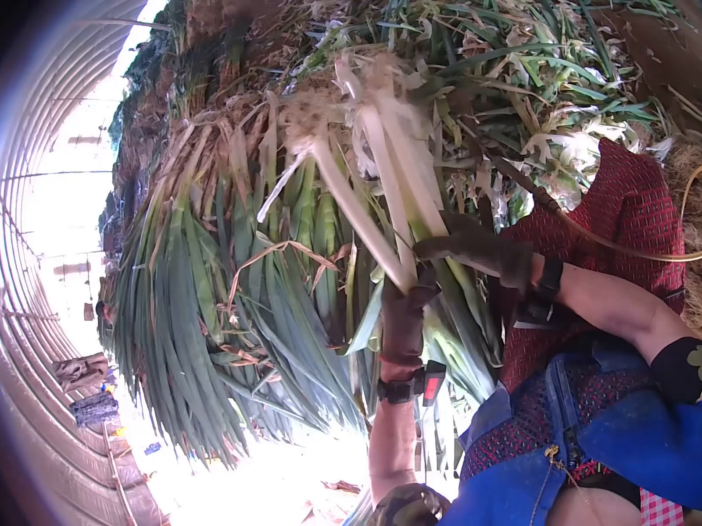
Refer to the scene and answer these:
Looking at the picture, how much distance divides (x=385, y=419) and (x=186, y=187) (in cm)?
65.0

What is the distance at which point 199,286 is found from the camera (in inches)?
22.25

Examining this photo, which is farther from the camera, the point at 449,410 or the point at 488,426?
the point at 449,410

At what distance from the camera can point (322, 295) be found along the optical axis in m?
0.573

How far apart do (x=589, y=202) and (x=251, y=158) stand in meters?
0.762

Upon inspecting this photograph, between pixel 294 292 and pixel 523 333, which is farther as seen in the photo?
pixel 294 292

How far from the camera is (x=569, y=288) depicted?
0.236 meters

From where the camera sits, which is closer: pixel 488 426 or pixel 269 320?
pixel 488 426

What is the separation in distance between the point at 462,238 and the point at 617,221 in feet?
0.810

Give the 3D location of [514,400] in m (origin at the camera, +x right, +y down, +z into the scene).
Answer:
(0.175, 0.155, 0.232)

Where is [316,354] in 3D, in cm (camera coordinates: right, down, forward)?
(-7.8, 19.3, 55.5)

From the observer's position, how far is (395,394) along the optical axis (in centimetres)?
32.8

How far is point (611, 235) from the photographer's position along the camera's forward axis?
10.08 inches

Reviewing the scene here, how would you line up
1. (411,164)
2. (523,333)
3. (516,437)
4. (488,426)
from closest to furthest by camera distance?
(516,437) → (488,426) → (411,164) → (523,333)

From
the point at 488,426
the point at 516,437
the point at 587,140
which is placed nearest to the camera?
the point at 516,437

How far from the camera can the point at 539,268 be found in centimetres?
26.1

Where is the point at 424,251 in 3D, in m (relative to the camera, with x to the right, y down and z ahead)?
(0.094, -0.015, 0.340)

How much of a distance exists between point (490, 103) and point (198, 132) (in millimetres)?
786

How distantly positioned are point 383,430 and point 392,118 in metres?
0.414

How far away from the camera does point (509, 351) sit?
0.375 m

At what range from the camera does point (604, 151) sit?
0.272 meters

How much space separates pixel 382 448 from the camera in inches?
12.47

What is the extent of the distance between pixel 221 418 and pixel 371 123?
0.652 m
